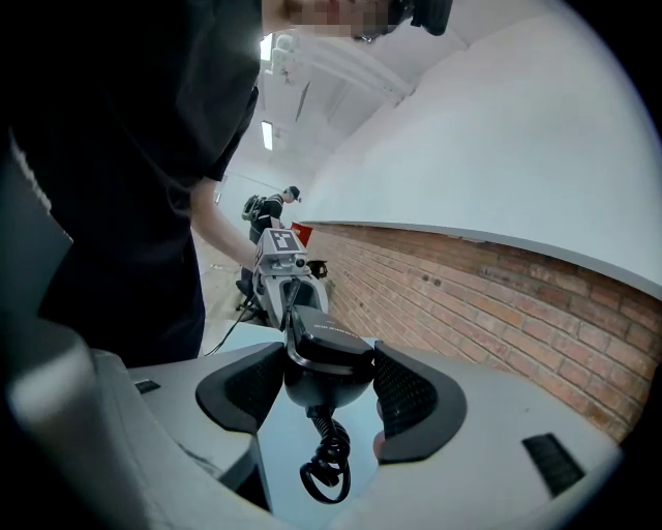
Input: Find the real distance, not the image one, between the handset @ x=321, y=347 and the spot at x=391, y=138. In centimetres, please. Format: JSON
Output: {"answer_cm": 154}
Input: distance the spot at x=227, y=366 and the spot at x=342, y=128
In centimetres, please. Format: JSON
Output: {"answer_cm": 316}
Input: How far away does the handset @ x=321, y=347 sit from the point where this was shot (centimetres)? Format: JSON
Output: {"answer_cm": 10}
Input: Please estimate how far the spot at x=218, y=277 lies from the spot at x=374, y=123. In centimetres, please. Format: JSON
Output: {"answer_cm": 314}
